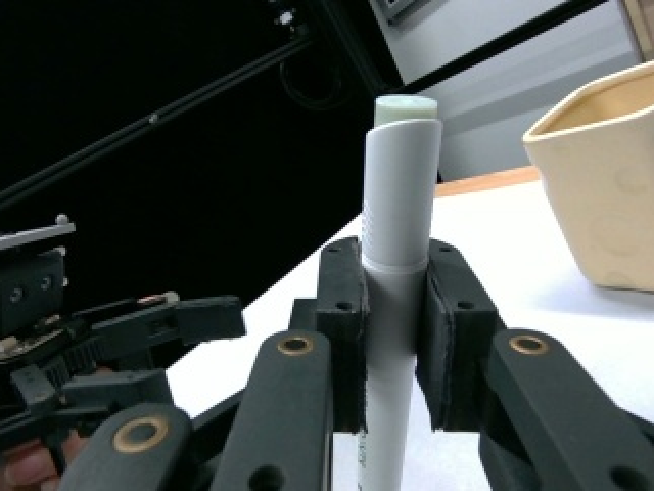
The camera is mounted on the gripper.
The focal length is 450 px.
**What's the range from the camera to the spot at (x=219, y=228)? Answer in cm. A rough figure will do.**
roughly 144 centimeters

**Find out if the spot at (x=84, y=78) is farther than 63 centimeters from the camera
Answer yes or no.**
yes

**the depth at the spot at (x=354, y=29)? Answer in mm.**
roughly 1542 millimeters

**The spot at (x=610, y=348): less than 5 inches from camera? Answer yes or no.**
no

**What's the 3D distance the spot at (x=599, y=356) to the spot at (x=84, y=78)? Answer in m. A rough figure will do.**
roughly 1.39 meters

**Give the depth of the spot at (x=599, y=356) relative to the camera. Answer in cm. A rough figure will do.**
roughly 23 centimeters

